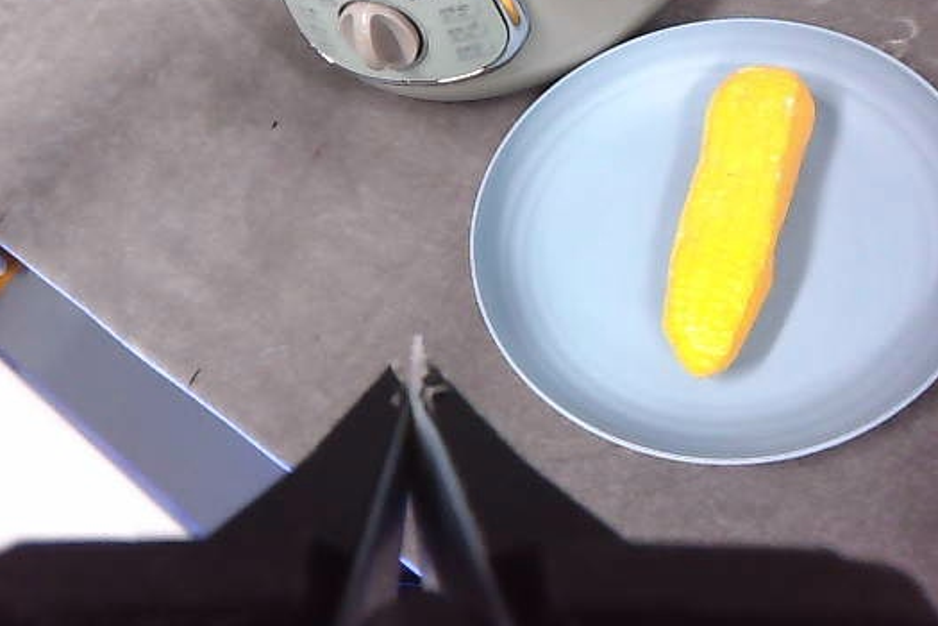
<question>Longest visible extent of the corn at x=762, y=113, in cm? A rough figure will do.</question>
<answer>13</answer>
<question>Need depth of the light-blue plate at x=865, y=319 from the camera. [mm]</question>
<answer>305</answer>
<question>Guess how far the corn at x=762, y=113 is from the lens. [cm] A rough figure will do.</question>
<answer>32</answer>
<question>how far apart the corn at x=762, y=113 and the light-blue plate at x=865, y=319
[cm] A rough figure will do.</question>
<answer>9</answer>
